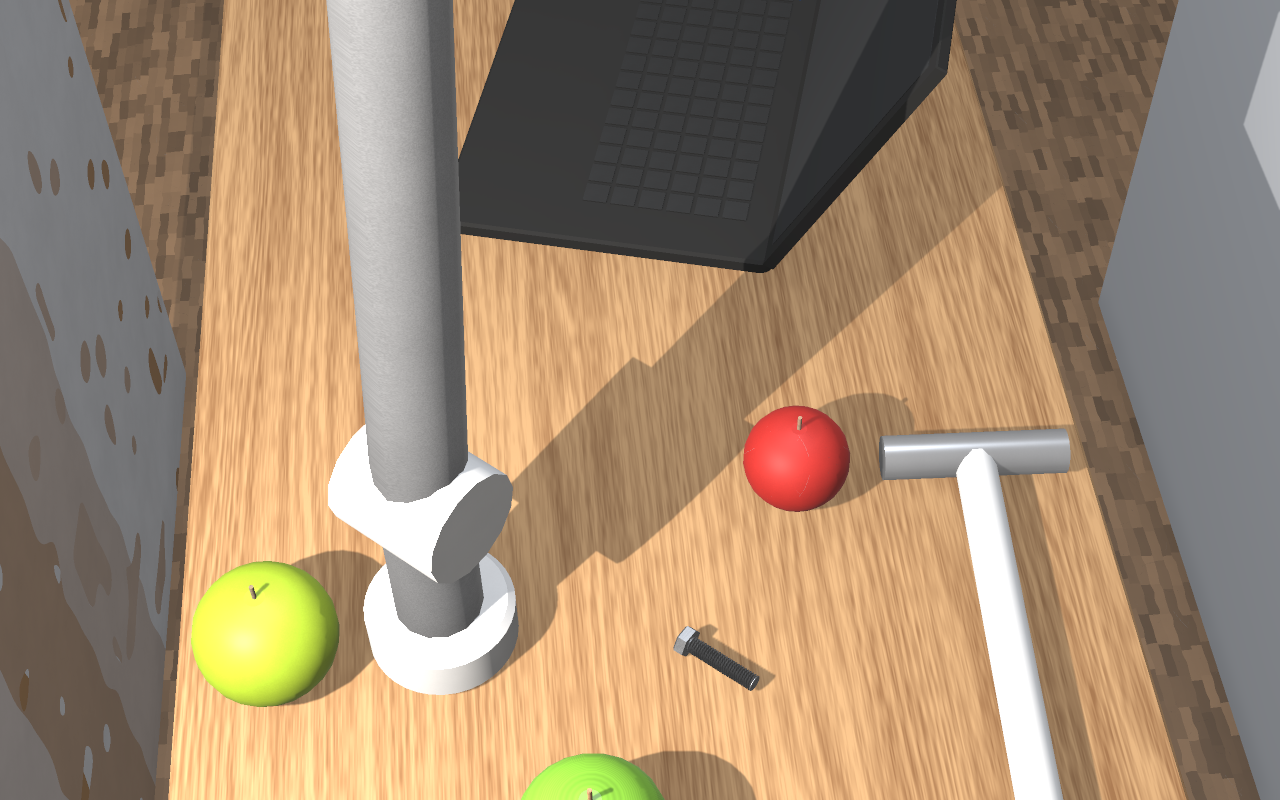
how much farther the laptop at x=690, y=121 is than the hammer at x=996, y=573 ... 0.8 ft
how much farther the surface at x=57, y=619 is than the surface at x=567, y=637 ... 1.3 ft
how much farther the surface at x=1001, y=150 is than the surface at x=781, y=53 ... 3.0 ft
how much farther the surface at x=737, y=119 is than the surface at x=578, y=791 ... 1.3 ft
